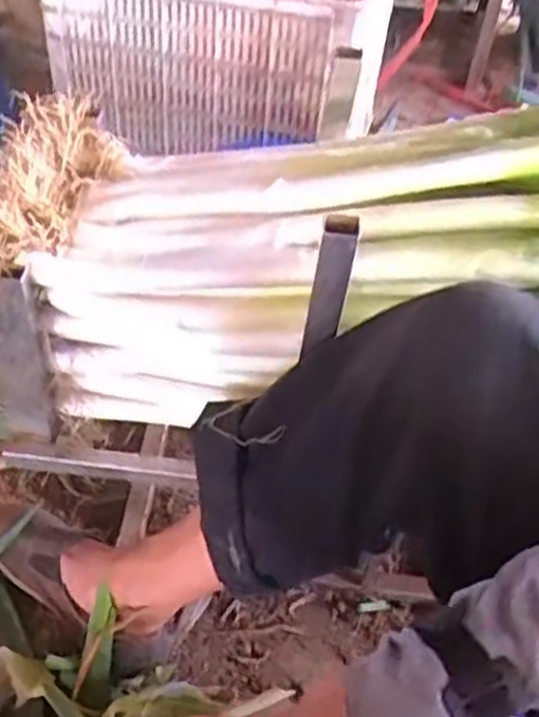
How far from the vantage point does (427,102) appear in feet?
6.516

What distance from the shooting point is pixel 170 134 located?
1.459 m

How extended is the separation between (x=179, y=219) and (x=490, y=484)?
34.8 cm

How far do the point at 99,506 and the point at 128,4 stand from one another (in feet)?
2.762

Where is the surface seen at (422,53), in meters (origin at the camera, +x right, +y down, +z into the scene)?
(0.334, -0.660, 2.032)

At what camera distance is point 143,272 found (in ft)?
2.186

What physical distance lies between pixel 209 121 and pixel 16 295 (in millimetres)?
865

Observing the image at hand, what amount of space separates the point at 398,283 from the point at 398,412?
4.69 inches

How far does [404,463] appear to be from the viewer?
57.3 cm

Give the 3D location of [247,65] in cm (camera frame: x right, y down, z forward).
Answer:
(-4.0, -43.9, 137.2)

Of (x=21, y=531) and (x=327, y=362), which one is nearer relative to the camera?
(x=327, y=362)

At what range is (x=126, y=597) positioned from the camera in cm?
71.7

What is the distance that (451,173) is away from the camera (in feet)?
2.175

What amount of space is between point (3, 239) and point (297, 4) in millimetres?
795

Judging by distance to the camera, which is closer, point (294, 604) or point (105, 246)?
point (105, 246)

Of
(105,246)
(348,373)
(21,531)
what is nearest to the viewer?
(348,373)

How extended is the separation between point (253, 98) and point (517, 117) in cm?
74.2

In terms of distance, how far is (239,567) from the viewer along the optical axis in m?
0.633

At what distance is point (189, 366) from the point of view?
2.312 ft

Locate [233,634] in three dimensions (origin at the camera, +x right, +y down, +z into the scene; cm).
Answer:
(-3.7, 29.5, 81.0)

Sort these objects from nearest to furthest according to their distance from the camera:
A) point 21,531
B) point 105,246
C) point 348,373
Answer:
point 348,373, point 105,246, point 21,531

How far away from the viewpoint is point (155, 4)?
4.478 feet

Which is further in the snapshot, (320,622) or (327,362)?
(320,622)
